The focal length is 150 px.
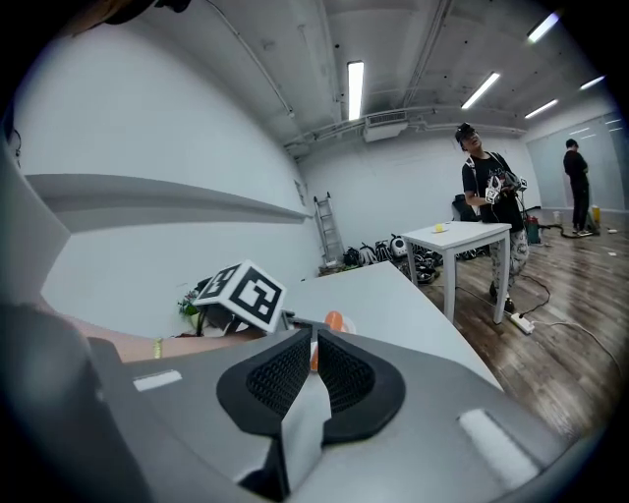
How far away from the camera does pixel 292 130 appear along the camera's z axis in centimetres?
226.0

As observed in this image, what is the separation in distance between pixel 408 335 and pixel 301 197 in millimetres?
2932

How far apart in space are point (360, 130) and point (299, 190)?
2068mm

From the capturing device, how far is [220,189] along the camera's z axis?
0.83 meters

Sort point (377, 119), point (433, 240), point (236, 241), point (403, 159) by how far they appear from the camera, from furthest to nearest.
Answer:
point (403, 159)
point (377, 119)
point (236, 241)
point (433, 240)

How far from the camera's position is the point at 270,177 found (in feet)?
5.52

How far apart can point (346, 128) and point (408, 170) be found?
1.65 metres

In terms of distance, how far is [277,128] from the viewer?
6.862 feet

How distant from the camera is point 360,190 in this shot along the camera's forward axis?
3127 mm

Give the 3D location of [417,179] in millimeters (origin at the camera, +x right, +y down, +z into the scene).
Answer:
(2305, -1660, 2762)

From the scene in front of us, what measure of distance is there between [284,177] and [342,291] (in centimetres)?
217.4

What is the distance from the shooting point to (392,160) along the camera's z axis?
2.84m

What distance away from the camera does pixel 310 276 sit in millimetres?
2440

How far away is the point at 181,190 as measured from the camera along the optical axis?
0.60 metres

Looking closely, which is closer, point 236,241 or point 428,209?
point 236,241

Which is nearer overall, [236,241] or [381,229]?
[236,241]

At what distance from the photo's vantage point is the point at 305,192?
129.29 inches

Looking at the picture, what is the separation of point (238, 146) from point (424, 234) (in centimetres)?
181.4

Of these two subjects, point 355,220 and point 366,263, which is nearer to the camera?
point 366,263

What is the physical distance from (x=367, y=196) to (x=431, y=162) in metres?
1.83

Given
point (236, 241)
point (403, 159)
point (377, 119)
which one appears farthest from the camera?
point (403, 159)

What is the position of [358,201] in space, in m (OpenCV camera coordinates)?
(0.977, -1.149, 3.175)

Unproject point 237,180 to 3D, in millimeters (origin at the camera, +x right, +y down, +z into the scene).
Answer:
(-610, -574, 1028)
